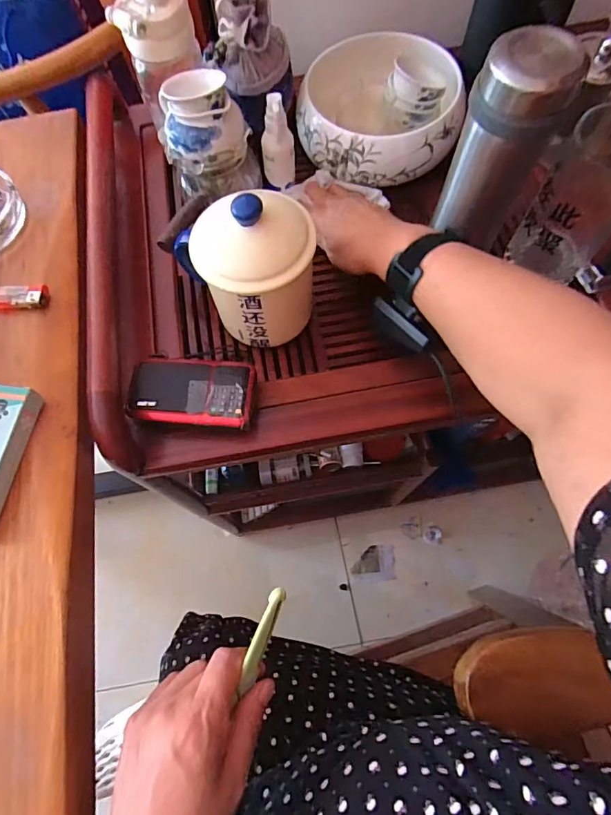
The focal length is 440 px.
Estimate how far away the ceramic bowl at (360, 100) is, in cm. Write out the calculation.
Endpoints: (295, 108), (466, 107)
True span ≈ 19.4 cm
Span in the image = sqrt((466 - 295)^2 + (108 - 107)^2) = 171 px
Depth = focal length * true span / span in the image = 440 * 19.4 / 171 = 49.9 cm
